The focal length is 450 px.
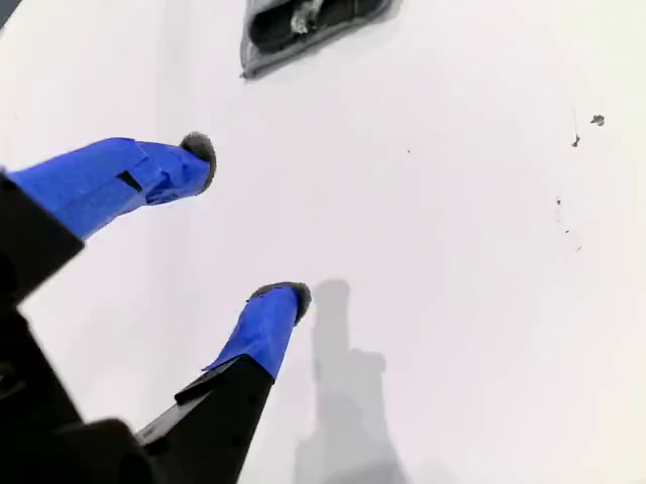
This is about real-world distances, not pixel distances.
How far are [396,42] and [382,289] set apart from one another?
0.096 m

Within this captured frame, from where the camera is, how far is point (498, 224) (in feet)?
0.477

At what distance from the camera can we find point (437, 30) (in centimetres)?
16.7

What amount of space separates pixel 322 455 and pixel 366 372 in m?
0.035

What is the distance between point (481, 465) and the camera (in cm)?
13.6

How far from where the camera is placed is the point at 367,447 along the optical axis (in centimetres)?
15.4

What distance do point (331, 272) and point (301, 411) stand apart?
0.172 feet

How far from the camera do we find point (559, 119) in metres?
0.142

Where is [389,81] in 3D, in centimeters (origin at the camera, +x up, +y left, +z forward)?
(6.1, -2.4, 17.5)

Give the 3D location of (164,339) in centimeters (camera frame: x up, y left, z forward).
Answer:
(-4.6, 7.6, 21.3)

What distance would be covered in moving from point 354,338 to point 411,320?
21mm

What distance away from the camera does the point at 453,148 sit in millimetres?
155

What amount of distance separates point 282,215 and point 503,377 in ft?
0.338

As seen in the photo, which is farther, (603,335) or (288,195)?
(288,195)

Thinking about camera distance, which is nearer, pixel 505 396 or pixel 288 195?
pixel 505 396

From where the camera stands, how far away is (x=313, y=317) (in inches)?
6.74

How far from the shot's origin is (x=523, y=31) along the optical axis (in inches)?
5.93

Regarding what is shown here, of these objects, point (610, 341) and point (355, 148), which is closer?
point (610, 341)

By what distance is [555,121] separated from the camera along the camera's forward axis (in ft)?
0.467

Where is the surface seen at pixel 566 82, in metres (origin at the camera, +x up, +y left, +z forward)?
(0.049, -0.075, 0.142)

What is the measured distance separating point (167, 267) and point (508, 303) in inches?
6.18
